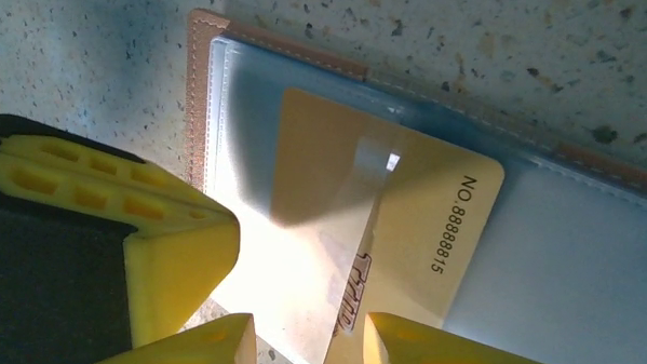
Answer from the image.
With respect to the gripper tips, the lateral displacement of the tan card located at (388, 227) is 2 centimetres to the right.
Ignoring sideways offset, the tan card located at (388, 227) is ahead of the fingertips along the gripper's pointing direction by 2 centimetres.
